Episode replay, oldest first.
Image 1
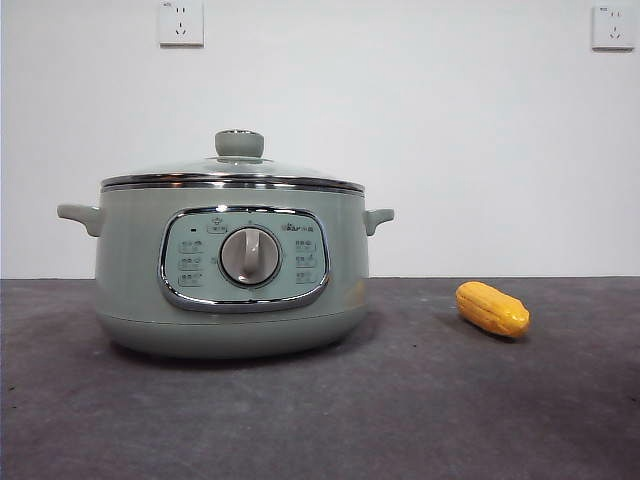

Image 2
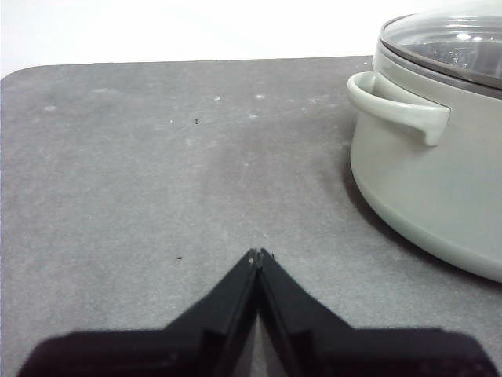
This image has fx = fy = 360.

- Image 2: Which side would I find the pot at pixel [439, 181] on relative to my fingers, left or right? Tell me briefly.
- Right, I think.
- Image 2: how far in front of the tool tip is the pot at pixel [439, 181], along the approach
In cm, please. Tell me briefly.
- About 10.8cm along the axis.
